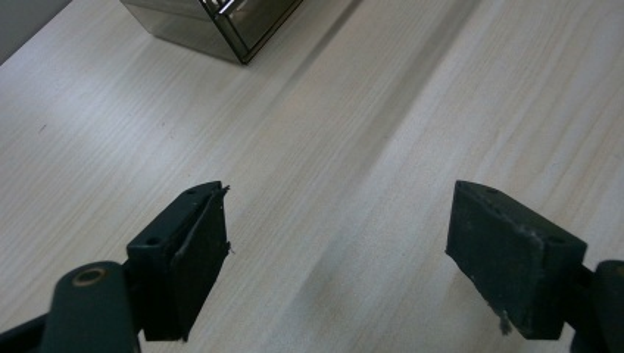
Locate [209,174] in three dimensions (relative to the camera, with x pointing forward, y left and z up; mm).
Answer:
(175, 56, 1)

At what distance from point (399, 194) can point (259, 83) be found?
112 millimetres

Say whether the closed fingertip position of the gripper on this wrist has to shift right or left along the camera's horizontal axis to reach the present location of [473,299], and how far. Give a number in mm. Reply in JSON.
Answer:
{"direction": "right", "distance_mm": 45}

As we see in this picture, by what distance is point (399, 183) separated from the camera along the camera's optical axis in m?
0.14

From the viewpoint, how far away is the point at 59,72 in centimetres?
28.5

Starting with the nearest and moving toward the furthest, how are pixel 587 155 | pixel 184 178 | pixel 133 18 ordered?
pixel 587 155 < pixel 184 178 < pixel 133 18

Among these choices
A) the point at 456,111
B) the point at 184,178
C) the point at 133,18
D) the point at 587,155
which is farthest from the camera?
the point at 133,18

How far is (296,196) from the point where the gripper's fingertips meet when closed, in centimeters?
4.0

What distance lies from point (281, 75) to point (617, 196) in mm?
163

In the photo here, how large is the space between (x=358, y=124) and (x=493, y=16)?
9.0 cm

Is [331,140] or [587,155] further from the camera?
[331,140]

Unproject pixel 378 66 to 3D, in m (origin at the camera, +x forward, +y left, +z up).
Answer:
(0.171, -0.036, 0.059)

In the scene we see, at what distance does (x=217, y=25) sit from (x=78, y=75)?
0.559ft

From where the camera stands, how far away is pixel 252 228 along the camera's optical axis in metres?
0.15

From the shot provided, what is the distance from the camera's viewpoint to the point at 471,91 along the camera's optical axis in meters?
0.15

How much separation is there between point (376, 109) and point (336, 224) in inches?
2.43

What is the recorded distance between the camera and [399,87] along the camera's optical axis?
0.16m

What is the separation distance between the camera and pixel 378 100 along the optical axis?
160 millimetres

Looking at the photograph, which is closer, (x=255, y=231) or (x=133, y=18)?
(x=255, y=231)

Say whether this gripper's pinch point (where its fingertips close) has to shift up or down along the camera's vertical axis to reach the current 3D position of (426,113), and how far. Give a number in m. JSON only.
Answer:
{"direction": "up", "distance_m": 0.037}

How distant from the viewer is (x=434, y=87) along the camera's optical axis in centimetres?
15.4

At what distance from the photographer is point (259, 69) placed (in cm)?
20.1

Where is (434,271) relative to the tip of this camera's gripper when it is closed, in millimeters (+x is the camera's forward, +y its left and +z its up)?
(2, -35, -27)

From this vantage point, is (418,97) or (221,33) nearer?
(418,97)

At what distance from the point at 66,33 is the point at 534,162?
40.5cm

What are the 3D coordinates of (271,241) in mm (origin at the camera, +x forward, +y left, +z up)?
(143, 18, -29)

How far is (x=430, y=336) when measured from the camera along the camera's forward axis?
0.11m
